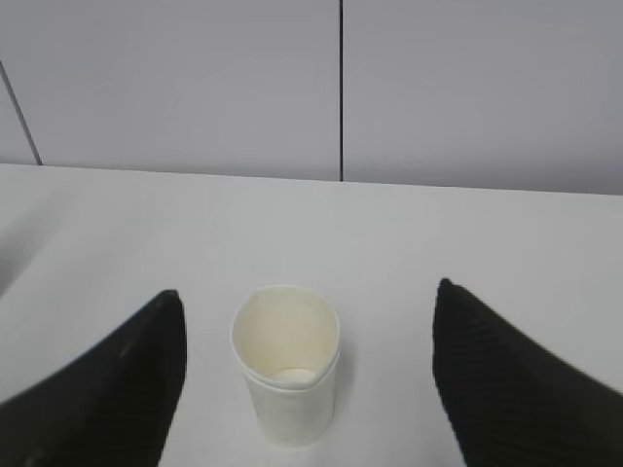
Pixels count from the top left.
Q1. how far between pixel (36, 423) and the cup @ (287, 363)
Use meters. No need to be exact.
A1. 0.31 m.

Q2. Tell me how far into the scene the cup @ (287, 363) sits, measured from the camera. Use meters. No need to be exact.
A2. 0.36 m.

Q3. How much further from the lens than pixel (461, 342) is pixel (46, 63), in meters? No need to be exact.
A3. 0.45 m.

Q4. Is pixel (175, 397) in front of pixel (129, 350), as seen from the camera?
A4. No.

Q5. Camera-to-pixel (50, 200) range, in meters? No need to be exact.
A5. 0.57 m.

